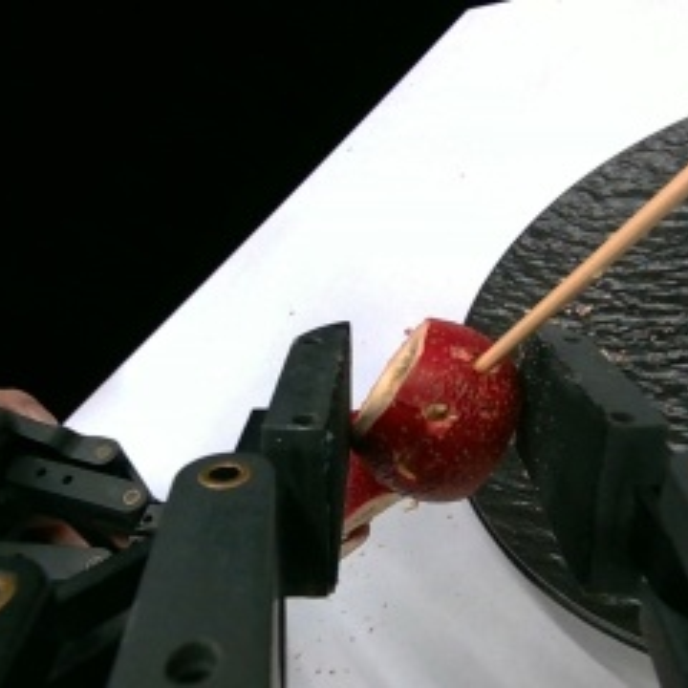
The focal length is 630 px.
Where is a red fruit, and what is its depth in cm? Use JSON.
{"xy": [434, 425], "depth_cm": 9.5}
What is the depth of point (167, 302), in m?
1.052
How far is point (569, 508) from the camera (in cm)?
8.5
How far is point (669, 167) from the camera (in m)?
0.244
